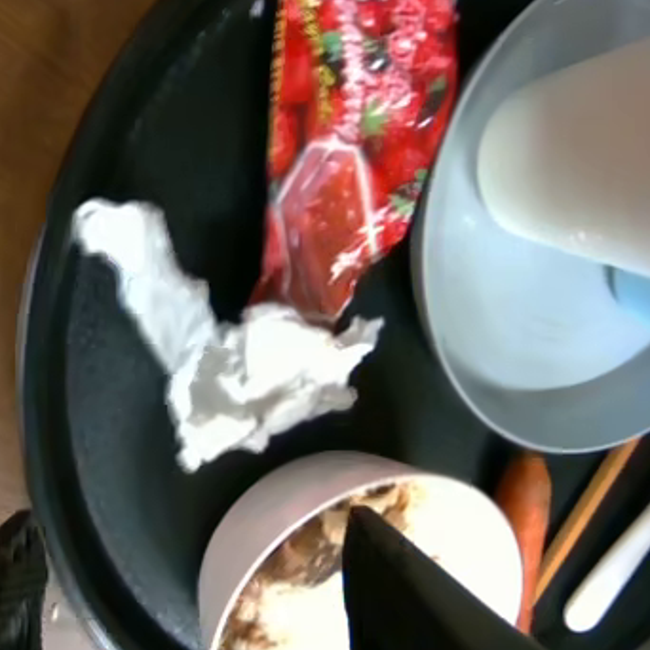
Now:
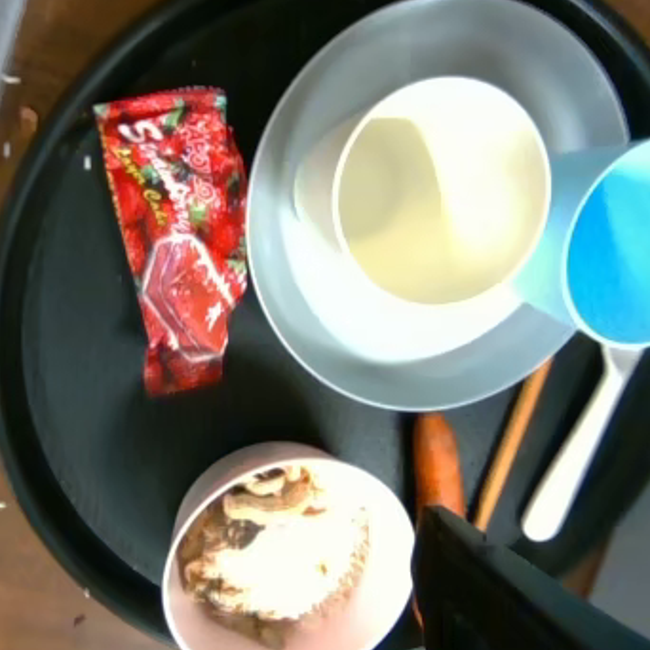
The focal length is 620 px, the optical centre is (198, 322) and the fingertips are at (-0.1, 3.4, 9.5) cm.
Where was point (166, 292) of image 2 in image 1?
[299, 215]
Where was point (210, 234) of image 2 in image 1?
[380, 153]
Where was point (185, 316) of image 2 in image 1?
[309, 255]
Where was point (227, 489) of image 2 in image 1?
[327, 506]
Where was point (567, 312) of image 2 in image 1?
out of view
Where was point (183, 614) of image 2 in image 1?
out of view
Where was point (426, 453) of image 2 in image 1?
[519, 503]
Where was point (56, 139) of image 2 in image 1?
out of view
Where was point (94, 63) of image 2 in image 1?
out of view
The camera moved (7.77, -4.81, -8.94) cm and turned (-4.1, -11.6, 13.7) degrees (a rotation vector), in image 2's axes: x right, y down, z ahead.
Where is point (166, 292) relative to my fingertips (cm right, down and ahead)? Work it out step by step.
Same point in image 1: (299, 215)
Lens distortion: small
Without the rotation = (299, 215) rotated by (4.1, 11.6, -13.7) degrees = (399, 124)
Shift in x = 399 - 166 = 233 px
Pixels from centre = 399 - 198 = 201 px
Depth = (focal length * move right - pixels from centre * move ahead) / shift = (620 * 7.77 - 201 * (-8.94)) / 233 = (4817.4 - (-1796.94)) / 233 = 6614.34 / 233 = 28.4 cm
Right of the camera = (x - centre x) * depth / focal length = (166 - 198) * 28.4 / 620 = -1.5 cm
Down from the camera = (y - centre y) * depth / focal length = (292 - 322) * 28.4 / 620 = -1.4 cm
Offset = (right, down, depth) - fingertips = (-1.5, -1.4, 28.4) - (-0.1, 3.4, 9.5) = (-1.4, -4.8, 18.9) cm
Between the fingers? no
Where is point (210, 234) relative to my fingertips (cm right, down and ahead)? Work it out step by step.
Same point in image 1: (380, 153)
Lens distortion: small
Without the rotation = (380, 153) rotated by (4.1, 11.6, -13.7) degrees = (475, 30)
Shift in x = 475 - 210 = 265 px
Pixels from centre = 475 - 198 = 277 px
Depth = (focal length * move right - pixels from centre * move ahead) / shift = (620 * 7.77 - 277 * (-8.94)) / 265 = (4817.4 - (-2476.38)) / 265 = 7293.78 / 265 = 27.5 cm
Right of the camera = (x - centre x) * depth / focal length = (210 - 198) * 27.5 / 620 = 0.5 cm
Down from the camera = (y - centre y) * depth / focal length = (234 - 322) * 27.5 / 620 = -3.9 cm
Offset = (right, down, depth) - fingertips = (0.5, -3.9, 27.5) - (-0.1, 3.4, 9.5) = (0.6, -7.3, 18.0) cm
Between the fingers? no
